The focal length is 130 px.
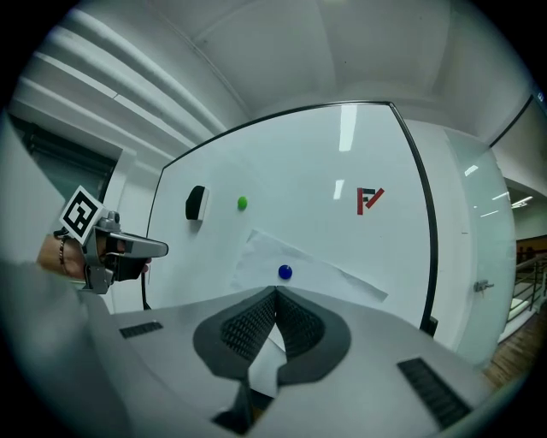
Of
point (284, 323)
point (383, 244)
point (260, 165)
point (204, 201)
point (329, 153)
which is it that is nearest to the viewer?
point (284, 323)

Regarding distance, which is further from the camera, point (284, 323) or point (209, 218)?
point (209, 218)

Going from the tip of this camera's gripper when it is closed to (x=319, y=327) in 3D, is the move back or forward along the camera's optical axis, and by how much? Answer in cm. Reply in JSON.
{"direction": "back", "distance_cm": 4.9}

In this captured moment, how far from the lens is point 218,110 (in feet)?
4.008

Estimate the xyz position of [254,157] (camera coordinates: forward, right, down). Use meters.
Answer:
(0.361, -0.061, -0.185)

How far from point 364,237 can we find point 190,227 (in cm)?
51.0

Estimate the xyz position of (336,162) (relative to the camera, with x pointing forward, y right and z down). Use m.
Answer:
(0.267, 0.142, -0.133)

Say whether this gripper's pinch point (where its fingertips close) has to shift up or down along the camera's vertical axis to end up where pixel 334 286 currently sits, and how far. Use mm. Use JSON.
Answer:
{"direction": "down", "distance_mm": 73}

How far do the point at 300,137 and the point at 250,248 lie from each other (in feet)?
1.059

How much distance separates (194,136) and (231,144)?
0.669 meters

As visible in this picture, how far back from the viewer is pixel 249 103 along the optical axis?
1.616m

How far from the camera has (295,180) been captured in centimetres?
29.5

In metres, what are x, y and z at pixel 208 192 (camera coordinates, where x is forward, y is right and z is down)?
(0.405, -0.222, -0.091)

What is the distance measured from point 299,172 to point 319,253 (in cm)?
19.0

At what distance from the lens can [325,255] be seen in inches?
9.35

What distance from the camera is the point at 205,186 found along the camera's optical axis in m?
0.423

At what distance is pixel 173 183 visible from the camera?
54.5 centimetres

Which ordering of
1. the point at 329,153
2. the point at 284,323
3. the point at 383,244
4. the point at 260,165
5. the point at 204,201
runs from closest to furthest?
the point at 284,323 < the point at 383,244 < the point at 329,153 < the point at 260,165 < the point at 204,201

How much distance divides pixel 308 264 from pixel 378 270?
13.4cm

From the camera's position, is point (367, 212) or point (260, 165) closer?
point (367, 212)

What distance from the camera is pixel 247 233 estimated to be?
314 mm

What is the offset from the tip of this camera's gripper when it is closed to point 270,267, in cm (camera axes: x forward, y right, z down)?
(16.7, -0.2, 5.1)

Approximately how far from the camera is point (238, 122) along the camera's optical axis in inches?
61.25

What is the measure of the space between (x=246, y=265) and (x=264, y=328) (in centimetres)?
22.3

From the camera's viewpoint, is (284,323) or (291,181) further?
(291,181)

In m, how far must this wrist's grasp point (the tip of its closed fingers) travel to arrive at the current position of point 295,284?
0.168

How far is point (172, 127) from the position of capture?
2.182ft
